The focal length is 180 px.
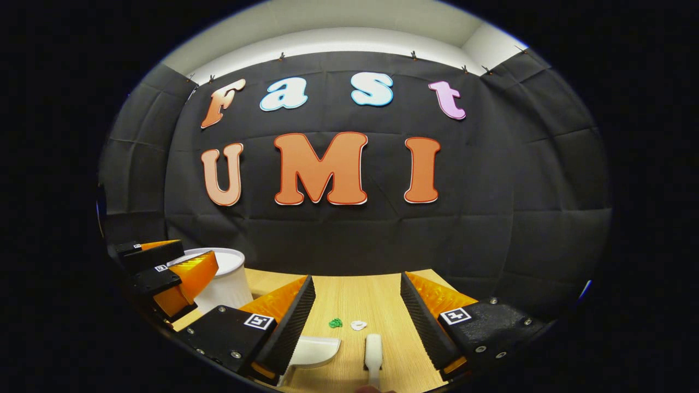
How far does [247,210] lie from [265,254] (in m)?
0.234

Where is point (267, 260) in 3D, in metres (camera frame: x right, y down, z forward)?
(-0.378, 0.305, 0.689)

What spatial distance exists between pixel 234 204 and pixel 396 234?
70.7 centimetres

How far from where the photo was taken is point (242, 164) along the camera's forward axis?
0.617 meters

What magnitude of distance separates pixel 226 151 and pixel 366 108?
63.1 centimetres

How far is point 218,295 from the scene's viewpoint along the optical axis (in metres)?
0.232

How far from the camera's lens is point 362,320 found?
0.401 meters

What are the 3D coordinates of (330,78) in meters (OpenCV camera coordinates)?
(-0.088, -0.596, 0.577)

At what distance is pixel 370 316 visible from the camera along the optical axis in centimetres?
42.1

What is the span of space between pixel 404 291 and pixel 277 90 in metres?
0.858

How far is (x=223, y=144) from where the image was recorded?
594 millimetres

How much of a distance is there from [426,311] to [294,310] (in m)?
0.084

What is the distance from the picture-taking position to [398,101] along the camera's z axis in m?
0.609

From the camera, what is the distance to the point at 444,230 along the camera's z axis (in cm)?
68.6

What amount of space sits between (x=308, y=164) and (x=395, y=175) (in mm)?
330

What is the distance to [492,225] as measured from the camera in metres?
0.649

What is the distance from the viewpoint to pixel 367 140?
625 mm

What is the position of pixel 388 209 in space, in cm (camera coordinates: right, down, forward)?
(14.8, 3.8, 66.7)
